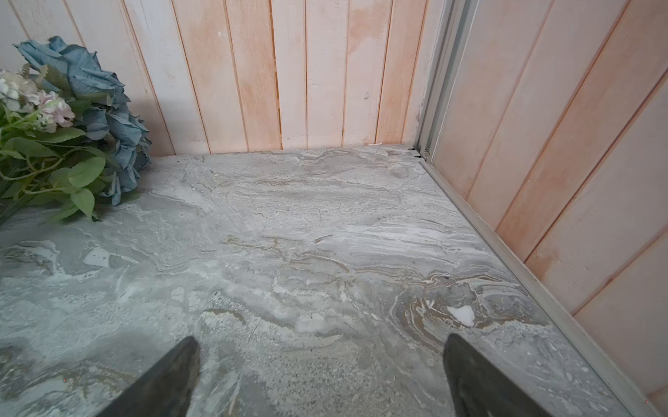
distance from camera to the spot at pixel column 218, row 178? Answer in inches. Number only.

14.3

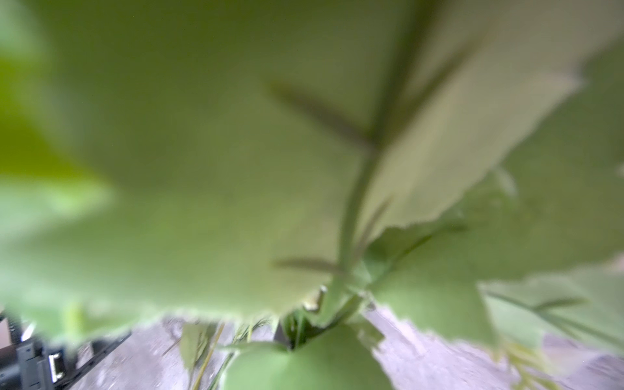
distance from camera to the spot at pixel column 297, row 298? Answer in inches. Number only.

2.4

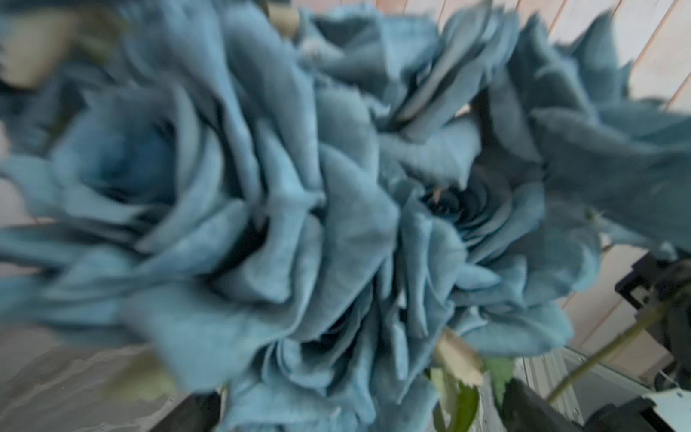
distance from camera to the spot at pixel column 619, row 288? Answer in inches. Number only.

7.8

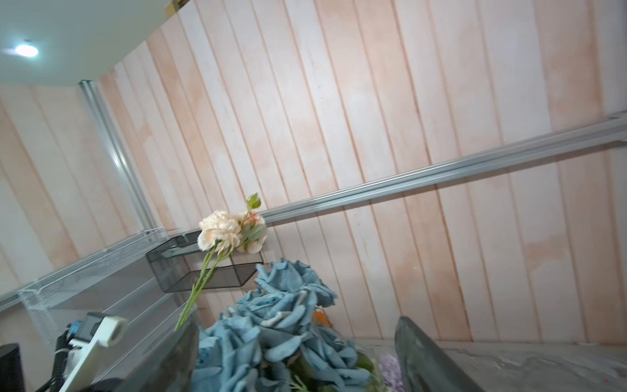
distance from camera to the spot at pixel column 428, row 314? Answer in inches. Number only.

23.5

